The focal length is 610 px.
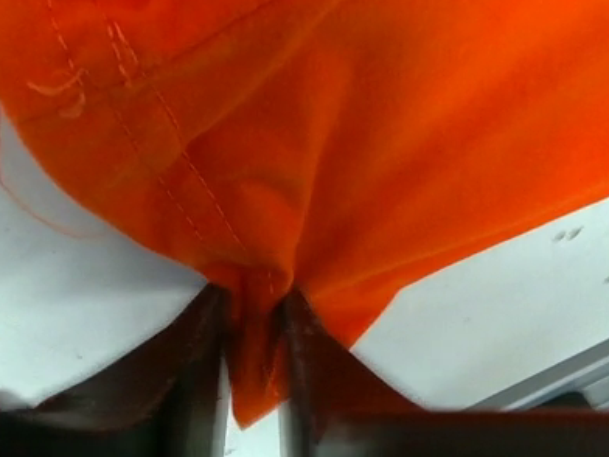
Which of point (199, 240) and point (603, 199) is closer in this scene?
point (199, 240)

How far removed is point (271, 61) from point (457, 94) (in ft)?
0.143

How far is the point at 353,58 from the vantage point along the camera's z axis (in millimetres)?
112

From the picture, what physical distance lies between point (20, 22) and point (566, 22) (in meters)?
0.103

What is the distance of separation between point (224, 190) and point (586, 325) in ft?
0.560

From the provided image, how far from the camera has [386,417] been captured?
34mm

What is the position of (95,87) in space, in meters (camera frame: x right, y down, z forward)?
(-0.034, -0.023, 0.096)

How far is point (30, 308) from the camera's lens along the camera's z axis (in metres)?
0.138

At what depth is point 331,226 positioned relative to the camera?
142mm

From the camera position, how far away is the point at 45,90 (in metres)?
0.094

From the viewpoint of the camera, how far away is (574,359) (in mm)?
251

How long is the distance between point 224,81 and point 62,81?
0.086 ft

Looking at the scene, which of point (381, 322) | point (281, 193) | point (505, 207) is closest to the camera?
point (281, 193)

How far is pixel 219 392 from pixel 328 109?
59mm

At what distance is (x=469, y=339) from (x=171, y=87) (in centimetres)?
15.0

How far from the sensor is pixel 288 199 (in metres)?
0.128

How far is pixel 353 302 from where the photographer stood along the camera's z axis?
168 mm

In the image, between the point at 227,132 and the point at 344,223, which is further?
the point at 344,223

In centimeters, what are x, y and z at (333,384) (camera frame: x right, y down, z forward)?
(0.4, 2.1, 8.4)

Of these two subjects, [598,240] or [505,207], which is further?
[598,240]

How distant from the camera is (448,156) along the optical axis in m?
0.139

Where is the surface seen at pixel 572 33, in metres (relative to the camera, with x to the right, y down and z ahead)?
(0.056, -0.041, 0.128)

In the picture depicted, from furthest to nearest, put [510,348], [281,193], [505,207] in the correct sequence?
[510,348], [505,207], [281,193]
